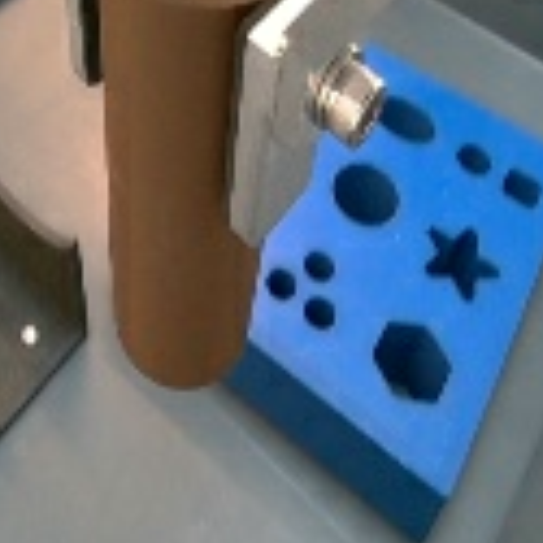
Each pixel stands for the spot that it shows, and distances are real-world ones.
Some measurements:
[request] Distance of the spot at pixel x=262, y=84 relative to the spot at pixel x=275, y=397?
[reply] Between the spot at pixel x=275, y=397 and the spot at pixel x=262, y=84, the distance is 0.316 meters.
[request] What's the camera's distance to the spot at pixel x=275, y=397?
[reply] The distance from the camera to the spot at pixel x=275, y=397 comes out to 0.415 meters.
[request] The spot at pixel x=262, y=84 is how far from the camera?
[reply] The estimated depth of the spot at pixel x=262, y=84 from the camera is 0.109 meters.
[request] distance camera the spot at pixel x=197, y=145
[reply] Measured from the camera, the spot at pixel x=197, y=145 is 0.129 meters away.
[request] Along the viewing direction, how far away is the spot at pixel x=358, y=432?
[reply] Along the camera's viewing axis, the spot at pixel x=358, y=432 is 0.384 meters out.
